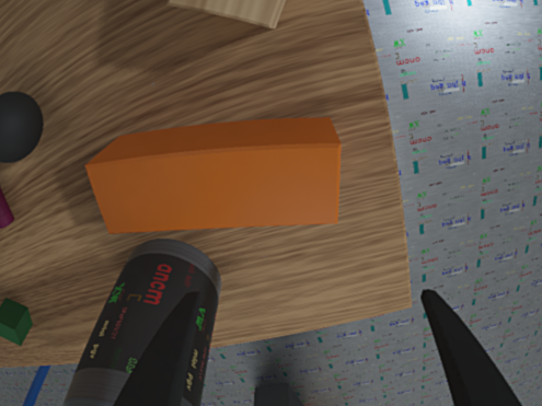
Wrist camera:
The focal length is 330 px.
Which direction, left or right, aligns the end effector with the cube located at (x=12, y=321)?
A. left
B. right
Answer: A. left
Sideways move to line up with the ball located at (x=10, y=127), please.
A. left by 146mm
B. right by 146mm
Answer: A. left by 146mm
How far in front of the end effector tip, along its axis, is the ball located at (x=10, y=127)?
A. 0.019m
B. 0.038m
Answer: B. 0.038m
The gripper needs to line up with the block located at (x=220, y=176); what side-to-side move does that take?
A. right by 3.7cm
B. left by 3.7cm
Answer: B. left by 3.7cm
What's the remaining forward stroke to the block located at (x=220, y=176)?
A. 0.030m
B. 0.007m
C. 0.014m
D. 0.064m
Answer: A. 0.030m
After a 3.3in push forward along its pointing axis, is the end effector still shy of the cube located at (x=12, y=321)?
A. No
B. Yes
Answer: A. No
